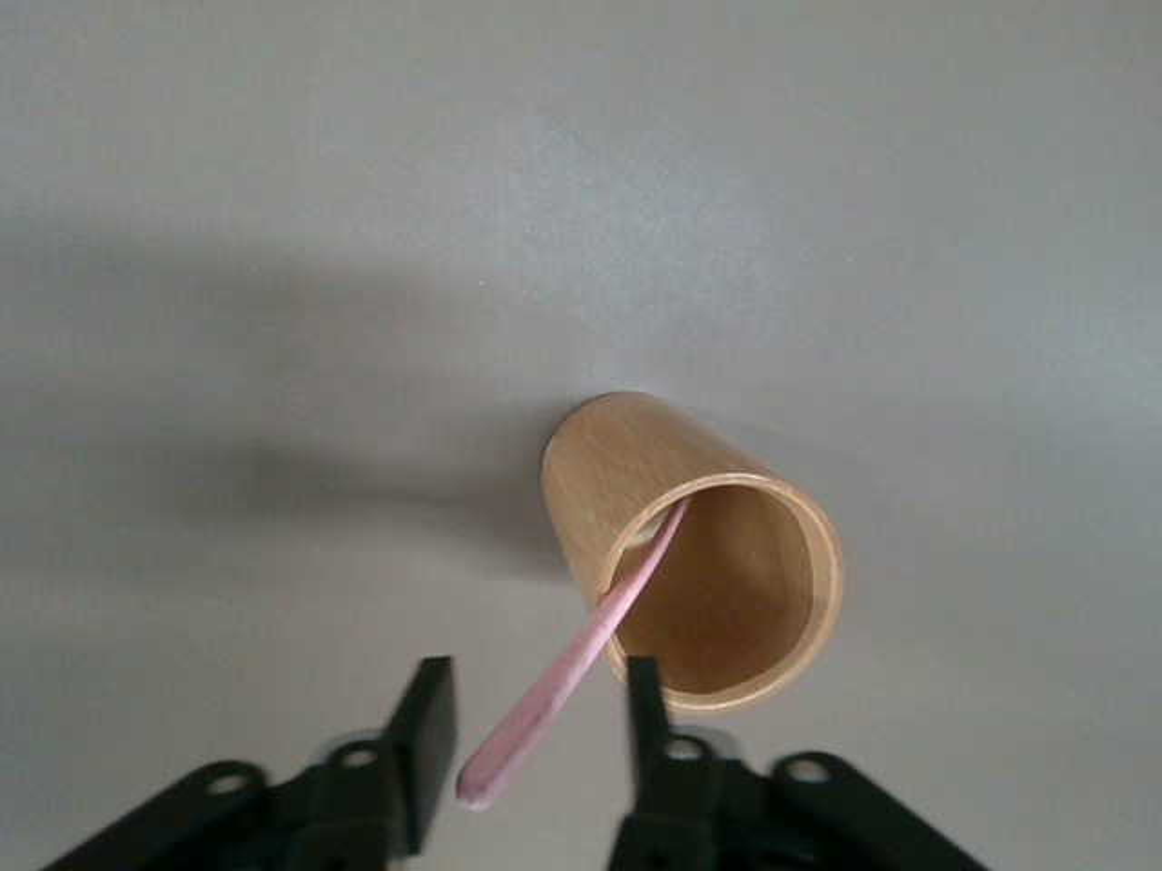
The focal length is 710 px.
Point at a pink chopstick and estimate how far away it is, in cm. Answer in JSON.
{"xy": [498, 757], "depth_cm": 13.9}
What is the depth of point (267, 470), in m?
0.298
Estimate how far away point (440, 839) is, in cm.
35.8
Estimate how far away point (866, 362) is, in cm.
33.1
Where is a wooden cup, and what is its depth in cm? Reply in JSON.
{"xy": [736, 608], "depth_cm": 25.3}
